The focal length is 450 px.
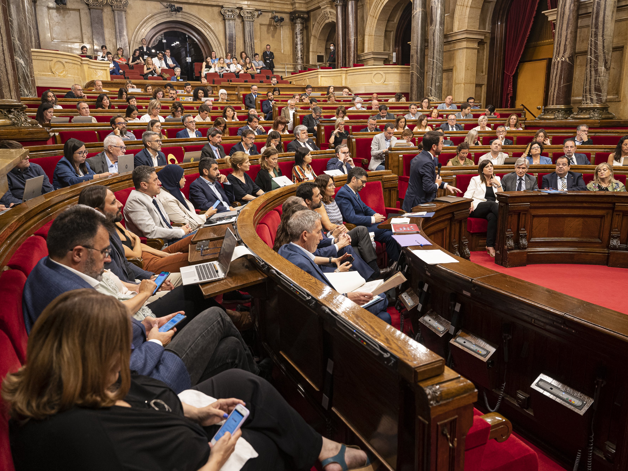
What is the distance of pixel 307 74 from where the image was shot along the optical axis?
15522 millimetres

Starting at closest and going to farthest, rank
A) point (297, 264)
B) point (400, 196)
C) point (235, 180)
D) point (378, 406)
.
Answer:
point (378, 406) → point (297, 264) → point (235, 180) → point (400, 196)

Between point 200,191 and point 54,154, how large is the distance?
160cm

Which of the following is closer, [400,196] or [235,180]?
[235,180]

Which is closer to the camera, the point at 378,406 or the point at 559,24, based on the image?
the point at 378,406

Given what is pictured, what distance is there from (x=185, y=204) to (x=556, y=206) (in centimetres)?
334

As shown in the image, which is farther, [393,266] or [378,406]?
[393,266]

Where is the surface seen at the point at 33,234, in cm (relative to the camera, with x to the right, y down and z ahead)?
(-128, 0, 207)

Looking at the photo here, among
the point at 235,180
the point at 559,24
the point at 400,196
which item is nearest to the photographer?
the point at 235,180

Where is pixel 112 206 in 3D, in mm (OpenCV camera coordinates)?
(-1120, -164, 2515)

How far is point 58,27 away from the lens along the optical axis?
45.8 feet

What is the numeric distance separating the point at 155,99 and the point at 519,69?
9656mm

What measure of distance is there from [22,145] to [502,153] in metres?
5.20

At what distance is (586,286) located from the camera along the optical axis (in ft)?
12.6

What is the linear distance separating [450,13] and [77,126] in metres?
10.3

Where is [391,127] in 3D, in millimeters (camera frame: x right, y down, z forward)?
(1087, -1523, 6424)

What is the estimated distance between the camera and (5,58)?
13.5ft

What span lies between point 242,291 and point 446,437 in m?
1.41

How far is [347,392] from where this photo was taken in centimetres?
140

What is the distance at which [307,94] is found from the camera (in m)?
11.3

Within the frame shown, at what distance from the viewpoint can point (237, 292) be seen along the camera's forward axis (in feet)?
9.57

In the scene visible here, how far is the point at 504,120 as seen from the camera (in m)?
8.92

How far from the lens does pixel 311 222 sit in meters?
2.24
